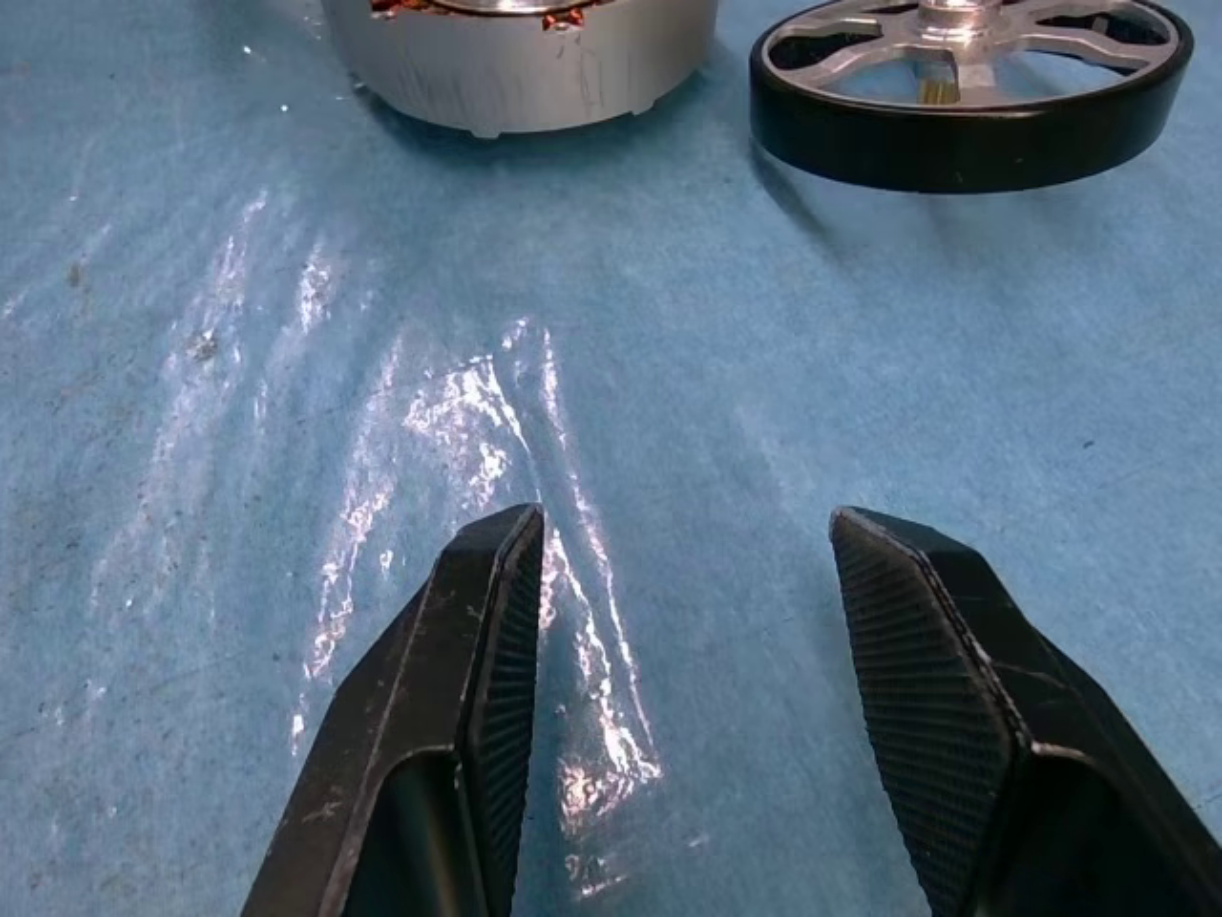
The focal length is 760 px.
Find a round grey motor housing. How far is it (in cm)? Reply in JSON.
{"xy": [489, 67], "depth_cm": 15.0}
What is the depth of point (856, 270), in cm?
15.6
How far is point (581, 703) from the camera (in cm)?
11.2
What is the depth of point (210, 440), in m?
0.136
